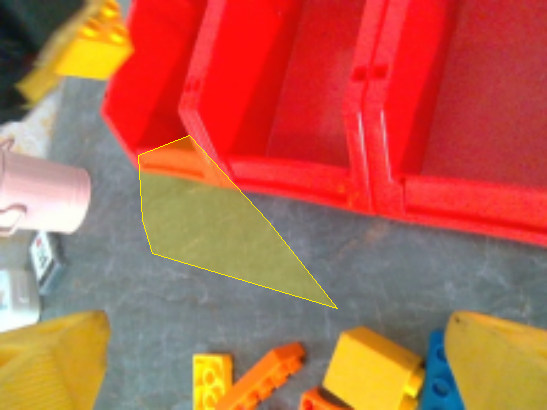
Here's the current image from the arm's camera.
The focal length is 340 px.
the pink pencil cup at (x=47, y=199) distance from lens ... 394 mm
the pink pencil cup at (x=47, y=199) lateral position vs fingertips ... Left: 274 mm
